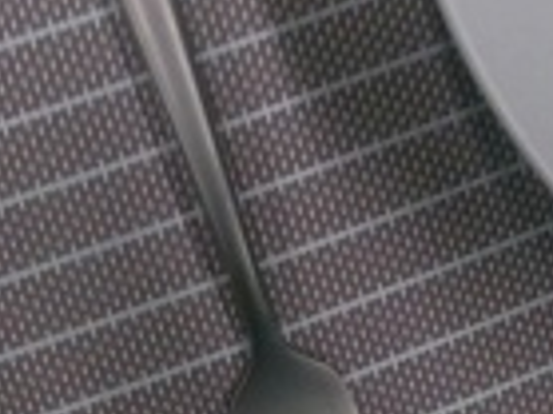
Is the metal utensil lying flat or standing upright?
Lying flat
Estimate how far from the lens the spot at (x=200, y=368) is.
158 mm.
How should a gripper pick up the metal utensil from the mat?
Close the fingers across the narrow handle from both sides and lift gently so the mat isn't dragged along.
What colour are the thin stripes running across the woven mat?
The stripes are a pale greyish white.
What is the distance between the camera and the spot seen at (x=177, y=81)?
145 mm.
